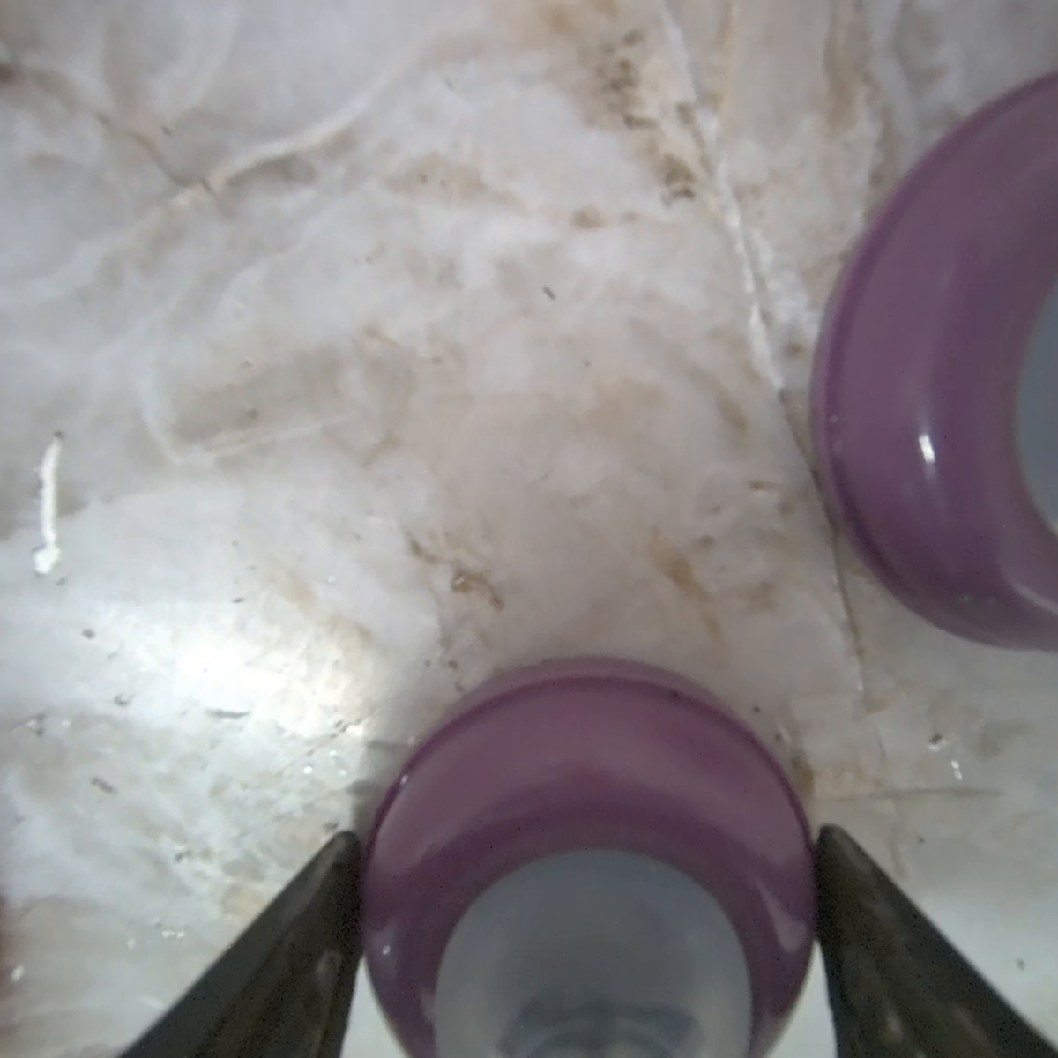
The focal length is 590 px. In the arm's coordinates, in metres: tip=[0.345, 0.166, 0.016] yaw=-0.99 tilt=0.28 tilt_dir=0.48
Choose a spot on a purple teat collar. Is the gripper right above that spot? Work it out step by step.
Purple teat collar: pixel (584, 733)
Going straight down, the gripper lands at: (596, 863)
Offset right in the image ≈ -0.002 m
Offset up in the image ≈ 0.029 m
Image right, in the arm's axes = (cos(yaw), sin(yaw)) = (cos(-0.99), sin(-0.99)) = (0.549, -0.836)
Image up, in the arm's axes = (-sin(yaw), cos(yaw)) = (0.836, 0.549)
Move = offset right × image right + offset up × image up = -0.002 × (0.549, -0.836) + 0.029 × (0.836, 0.549) = (0.023, 0.018) m
Target = tip + move = (0.345, 0.166) + (0.023, 0.018) = (0.368, 0.184) m
Length of the move = √(0.023² + 0.018²) = 0.029 m
Lined up (within 0.02 m)? 0.029 ≥ 0.02, so no
